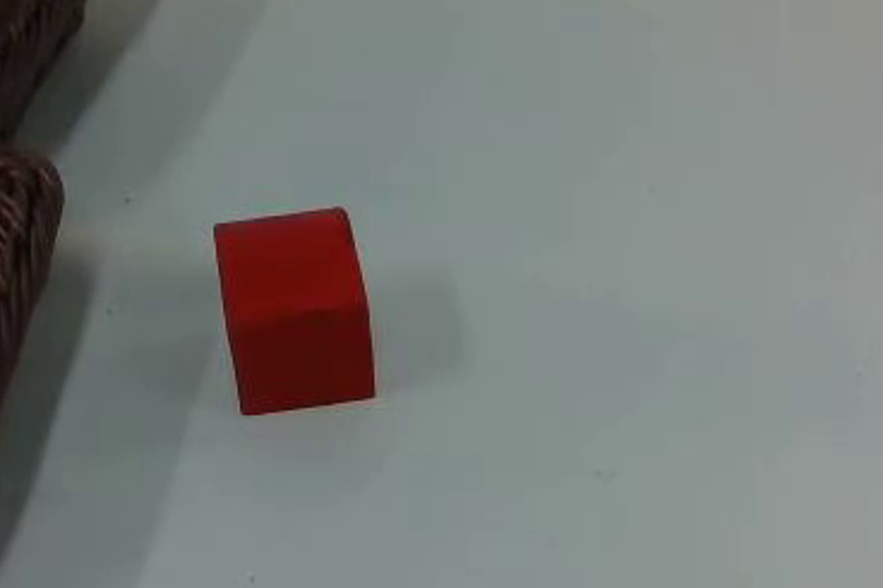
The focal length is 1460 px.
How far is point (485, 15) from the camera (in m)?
0.664
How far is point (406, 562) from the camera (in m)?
0.470
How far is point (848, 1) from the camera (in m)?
0.655
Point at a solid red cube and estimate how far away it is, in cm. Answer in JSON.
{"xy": [291, 284], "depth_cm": 48.3}
